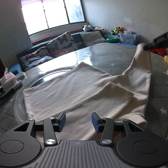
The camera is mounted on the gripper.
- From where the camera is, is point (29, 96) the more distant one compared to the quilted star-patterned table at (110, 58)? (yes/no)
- no
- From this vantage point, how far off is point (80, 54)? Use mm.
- 584 mm
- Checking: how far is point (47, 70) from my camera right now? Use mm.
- 465 mm
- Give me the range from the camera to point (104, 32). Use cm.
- 251.5 cm
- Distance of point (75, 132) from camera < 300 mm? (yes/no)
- yes
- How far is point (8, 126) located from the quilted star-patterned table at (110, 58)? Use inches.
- 19.7 in
